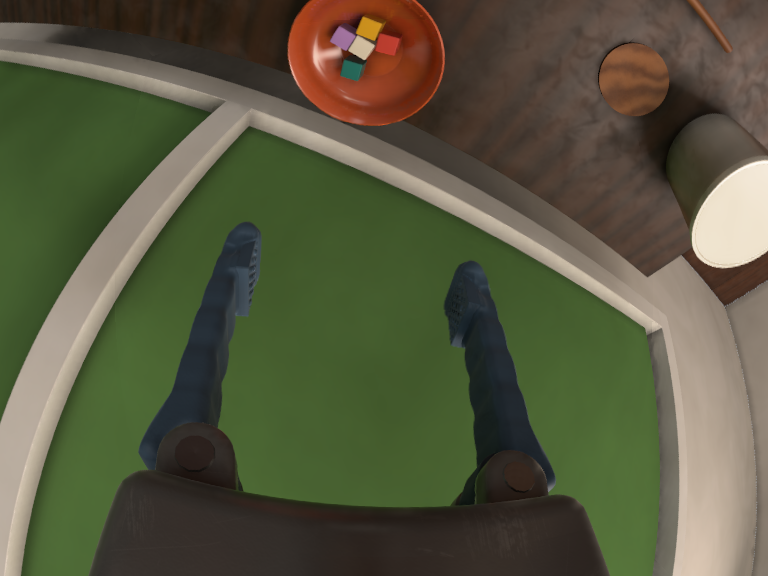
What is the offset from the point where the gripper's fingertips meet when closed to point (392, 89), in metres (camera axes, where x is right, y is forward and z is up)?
(0.024, 0.201, 0.237)

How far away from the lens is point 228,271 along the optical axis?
0.128 meters

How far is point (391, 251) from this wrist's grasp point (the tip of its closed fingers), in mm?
315

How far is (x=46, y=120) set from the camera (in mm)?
343

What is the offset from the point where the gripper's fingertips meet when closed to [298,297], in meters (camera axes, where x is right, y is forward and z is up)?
(-0.088, 0.222, -0.021)

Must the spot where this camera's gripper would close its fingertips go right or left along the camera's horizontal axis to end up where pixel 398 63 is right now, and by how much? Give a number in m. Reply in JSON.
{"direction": "right", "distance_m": 0.031}

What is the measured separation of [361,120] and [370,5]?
14.6cm

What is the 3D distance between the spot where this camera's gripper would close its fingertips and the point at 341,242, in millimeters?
293

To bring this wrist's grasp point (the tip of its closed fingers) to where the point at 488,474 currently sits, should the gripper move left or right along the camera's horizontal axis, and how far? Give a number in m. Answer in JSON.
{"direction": "right", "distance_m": 0.039}

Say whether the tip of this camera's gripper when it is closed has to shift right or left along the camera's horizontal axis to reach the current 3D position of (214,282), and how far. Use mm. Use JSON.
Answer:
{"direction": "left", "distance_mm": 50}

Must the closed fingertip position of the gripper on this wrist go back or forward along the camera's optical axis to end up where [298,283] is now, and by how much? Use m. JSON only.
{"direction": "forward", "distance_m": 0.231}

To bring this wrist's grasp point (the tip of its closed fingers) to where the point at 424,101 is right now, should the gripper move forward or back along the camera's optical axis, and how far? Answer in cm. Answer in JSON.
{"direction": "forward", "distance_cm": 17.3}

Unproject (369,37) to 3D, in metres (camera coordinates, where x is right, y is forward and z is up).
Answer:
(-0.016, 0.311, 0.278)

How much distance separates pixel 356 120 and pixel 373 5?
14.7cm

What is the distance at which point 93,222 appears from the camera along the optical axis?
0.325m

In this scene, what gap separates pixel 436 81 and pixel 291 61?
17.0 cm

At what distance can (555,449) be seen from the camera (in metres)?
0.433

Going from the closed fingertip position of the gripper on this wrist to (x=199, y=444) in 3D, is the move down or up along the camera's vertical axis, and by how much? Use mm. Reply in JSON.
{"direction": "down", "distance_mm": 44}

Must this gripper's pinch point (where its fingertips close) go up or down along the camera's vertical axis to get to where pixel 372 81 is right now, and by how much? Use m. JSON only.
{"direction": "up", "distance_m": 0.249}

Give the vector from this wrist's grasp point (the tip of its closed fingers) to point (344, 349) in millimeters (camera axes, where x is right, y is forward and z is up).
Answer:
(-32, 214, -81)
